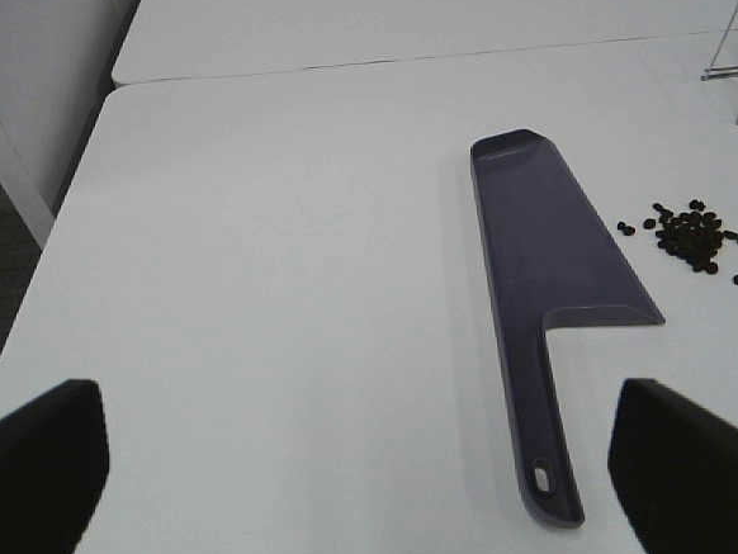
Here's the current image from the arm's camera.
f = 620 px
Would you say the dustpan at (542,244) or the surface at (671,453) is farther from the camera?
My answer is the dustpan at (542,244).
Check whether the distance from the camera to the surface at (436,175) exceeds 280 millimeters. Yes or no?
Yes.
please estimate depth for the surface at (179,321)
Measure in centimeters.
47.4 centimeters or so.
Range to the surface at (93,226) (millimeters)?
Approximately 546 millimeters.
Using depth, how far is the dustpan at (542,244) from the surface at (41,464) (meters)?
Somewhere around 0.451 meters.
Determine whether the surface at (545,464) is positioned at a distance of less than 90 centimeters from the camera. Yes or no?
Yes.
